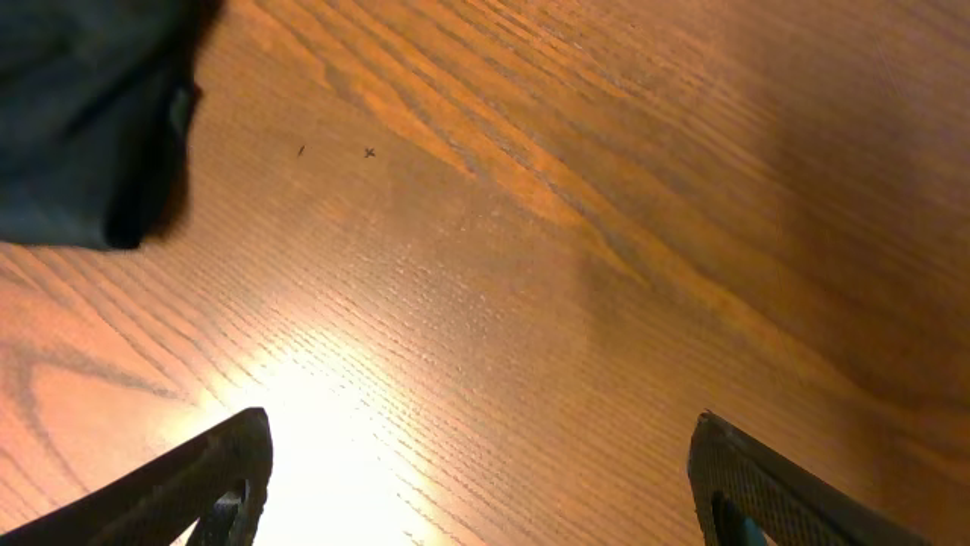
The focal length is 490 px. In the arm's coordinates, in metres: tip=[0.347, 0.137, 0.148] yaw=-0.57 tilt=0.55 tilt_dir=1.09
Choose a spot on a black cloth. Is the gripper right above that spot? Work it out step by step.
Black cloth: pixel (96, 53)
Spot straight below the gripper: (498, 375)
Error right in the image: about -0.225 m
Error up in the image: about 0.174 m
Image right, in the arm's axes = (cos(yaw), sin(yaw)) = (cos(-0.57), sin(-0.57)) = (0.842, -0.540)
Image up, in the arm's axes = (-sin(yaw), cos(yaw)) = (0.540, 0.842)
Move = error right * image right + error up * image up = -0.225 * (0.842, -0.540) + 0.174 * (0.540, 0.842) = (-0.095, 0.268) m
Goal = tip + move = (0.347, 0.137) + (-0.095, 0.268) = (0.252, 0.405) m
Distance to move = sqrt((-0.095)^2 + 0.268^2) = 0.284 m
Lined up (within 0.02 m)? 0.284 >= 0.02, so no
